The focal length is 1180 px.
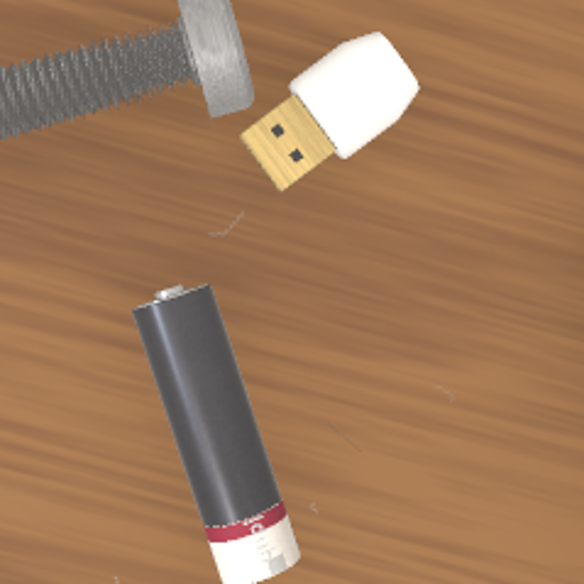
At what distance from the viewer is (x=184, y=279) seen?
0.209 m

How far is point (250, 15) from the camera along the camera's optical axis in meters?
0.208

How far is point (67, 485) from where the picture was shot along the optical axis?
0.210 meters

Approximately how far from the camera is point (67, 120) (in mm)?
207

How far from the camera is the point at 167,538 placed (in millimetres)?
211

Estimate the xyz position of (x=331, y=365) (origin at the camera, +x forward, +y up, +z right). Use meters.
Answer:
(0.211, -0.013, 0.007)

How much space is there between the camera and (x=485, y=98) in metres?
0.210

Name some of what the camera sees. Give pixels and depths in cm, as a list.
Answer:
- USB stick (333, 108): 19.9 cm
- battery (216, 436): 19.6 cm
- bolt (106, 74): 19.2 cm

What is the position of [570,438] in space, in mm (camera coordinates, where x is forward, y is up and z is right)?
(213, -27, 50)

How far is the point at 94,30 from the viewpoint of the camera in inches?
8.13

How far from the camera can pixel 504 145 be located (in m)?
0.211
